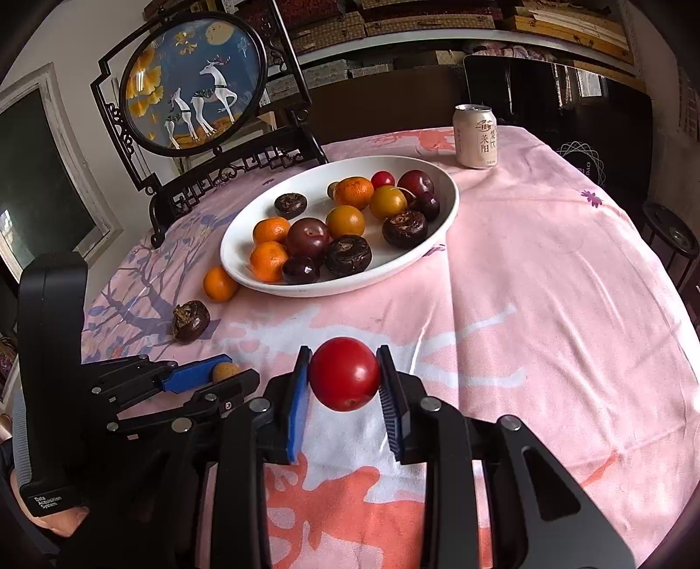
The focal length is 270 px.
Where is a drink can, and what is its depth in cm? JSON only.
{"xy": [472, 121], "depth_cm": 28.0}
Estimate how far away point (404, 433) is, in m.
0.07
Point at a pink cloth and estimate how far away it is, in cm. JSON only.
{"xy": [545, 313], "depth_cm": 15.2}
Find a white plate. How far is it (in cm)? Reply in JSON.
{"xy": [312, 182], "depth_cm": 35.6}
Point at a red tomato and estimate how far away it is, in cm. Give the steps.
Location: (344, 368)
Opposite edges: (318, 348), (369, 400)
Span in pixels = √((369 − 318)² + (400 − 348)²) = 73 px
Actual span ≈ 2.9 cm
Depth = focal length × actual span ÷ span in pixels = 270 × 2.9 ÷ 73 = 10.7 cm
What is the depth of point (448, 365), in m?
0.15
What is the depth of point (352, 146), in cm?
52.0
